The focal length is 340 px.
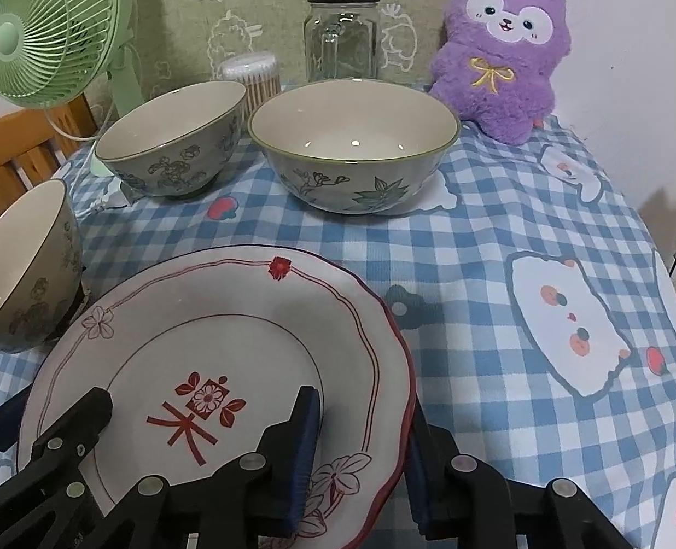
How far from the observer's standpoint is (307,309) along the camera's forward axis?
0.470 feet

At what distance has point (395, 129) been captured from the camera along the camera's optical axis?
223 mm

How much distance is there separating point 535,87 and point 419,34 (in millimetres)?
164

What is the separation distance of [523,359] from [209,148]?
0.235 m

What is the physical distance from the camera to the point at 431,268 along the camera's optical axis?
19.8 cm

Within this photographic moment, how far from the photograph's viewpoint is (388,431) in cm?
9.1

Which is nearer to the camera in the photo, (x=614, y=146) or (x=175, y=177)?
(x=175, y=177)

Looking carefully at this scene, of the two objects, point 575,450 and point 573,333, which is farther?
point 573,333

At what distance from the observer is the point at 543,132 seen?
335 mm

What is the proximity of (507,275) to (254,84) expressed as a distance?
0.277 m

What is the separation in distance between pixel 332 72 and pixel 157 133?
0.176 metres

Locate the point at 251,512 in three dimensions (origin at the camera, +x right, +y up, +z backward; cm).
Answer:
(-2.0, -5.0, -5.8)

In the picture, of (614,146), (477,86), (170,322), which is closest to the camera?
(170,322)

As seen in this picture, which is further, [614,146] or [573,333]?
[614,146]

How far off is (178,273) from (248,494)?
0.126 metres

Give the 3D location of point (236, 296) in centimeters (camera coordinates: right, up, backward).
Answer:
(-4.9, -1.0, -15.7)

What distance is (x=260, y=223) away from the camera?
22.4 cm

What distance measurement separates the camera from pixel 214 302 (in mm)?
157

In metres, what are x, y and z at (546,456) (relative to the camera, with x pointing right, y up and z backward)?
(0.102, -0.087, -0.123)

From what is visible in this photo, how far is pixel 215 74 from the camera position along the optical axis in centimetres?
38.8

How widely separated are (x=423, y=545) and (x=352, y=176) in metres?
0.174

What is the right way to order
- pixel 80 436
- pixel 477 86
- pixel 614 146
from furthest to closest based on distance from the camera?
1. pixel 614 146
2. pixel 477 86
3. pixel 80 436

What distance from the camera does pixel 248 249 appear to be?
16.2cm
